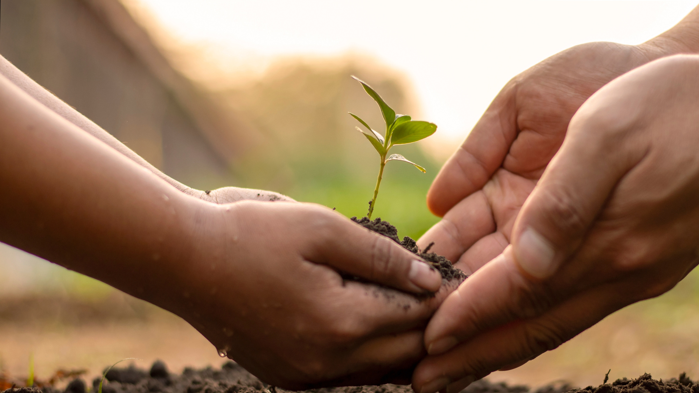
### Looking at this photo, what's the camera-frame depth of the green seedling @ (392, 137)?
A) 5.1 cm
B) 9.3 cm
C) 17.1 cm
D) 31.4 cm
D

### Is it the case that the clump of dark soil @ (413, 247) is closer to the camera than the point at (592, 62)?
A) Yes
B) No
A

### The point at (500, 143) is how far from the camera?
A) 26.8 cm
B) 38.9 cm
B

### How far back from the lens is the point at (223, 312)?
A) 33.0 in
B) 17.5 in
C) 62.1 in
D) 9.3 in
D

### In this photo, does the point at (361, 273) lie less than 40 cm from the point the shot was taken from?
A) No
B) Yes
B

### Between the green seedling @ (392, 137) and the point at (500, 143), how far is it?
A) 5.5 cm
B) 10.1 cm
B

